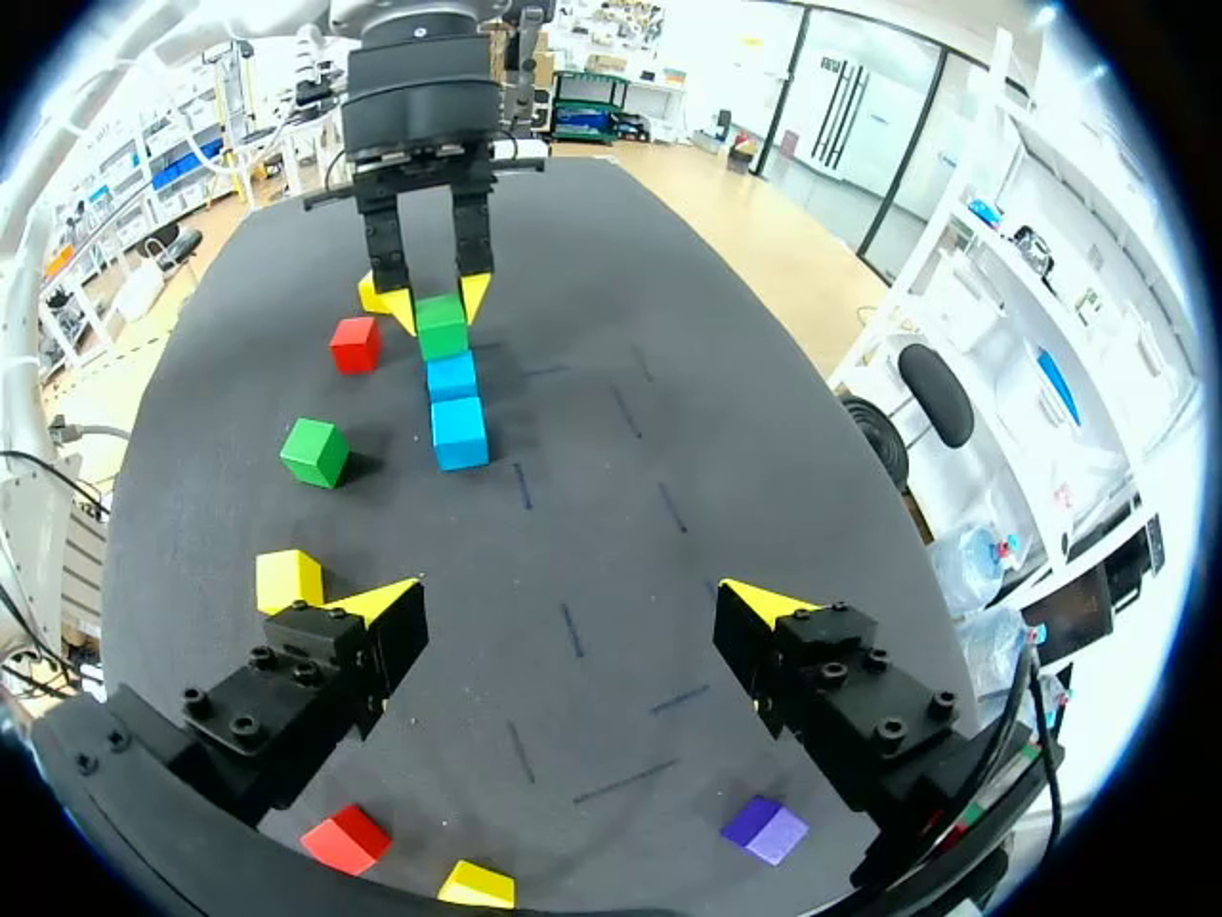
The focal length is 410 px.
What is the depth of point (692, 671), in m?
0.187
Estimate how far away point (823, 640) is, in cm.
5.9
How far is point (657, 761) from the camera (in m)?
0.157
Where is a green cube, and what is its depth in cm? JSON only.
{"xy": [316, 447], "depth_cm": 19.8}
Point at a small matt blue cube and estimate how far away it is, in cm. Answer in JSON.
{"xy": [461, 438], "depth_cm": 21.6}
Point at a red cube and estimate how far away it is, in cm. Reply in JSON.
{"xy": [358, 342], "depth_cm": 24.7}
